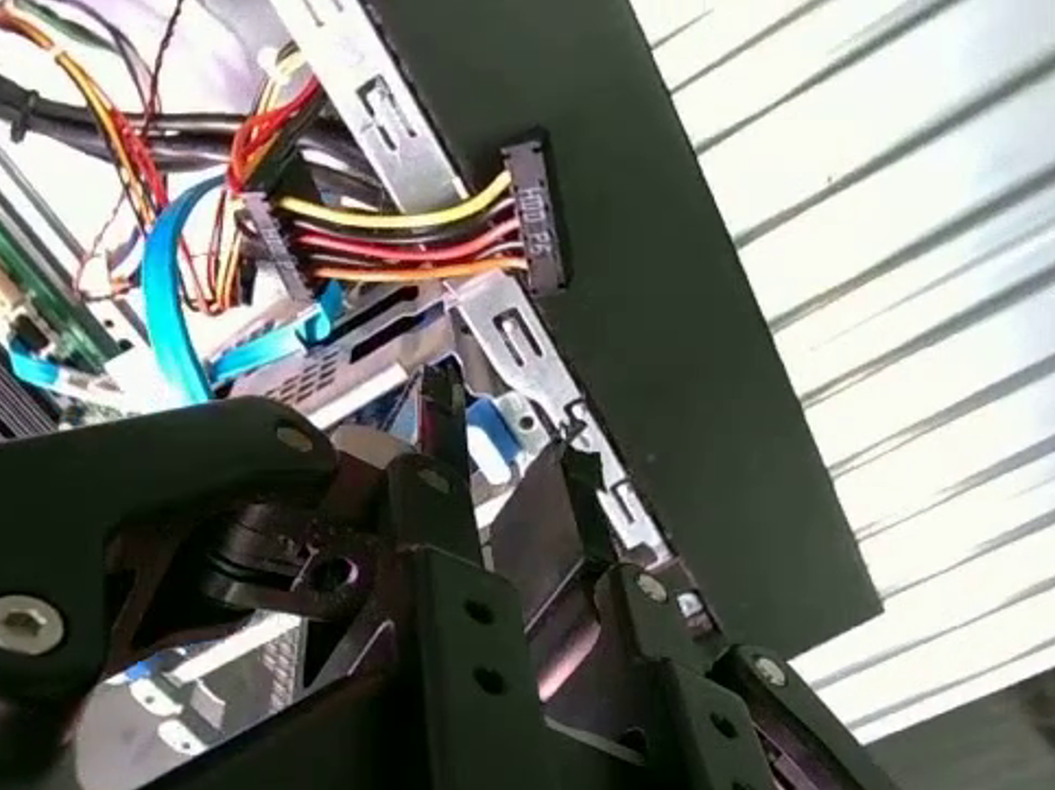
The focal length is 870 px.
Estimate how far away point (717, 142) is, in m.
0.312
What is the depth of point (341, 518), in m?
0.110
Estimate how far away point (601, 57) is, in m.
0.140
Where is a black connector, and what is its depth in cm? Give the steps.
Location: (525, 160)
Endpoints: (523, 140), (548, 293)
Span in pixels = √((548 − 523)² + (293 − 140)²) = 155 px
Real span ≈ 2.4 cm
Distance from the camera = focal length × real span / span in pixels = 870 × 2.4 / 155 = 13.5 cm
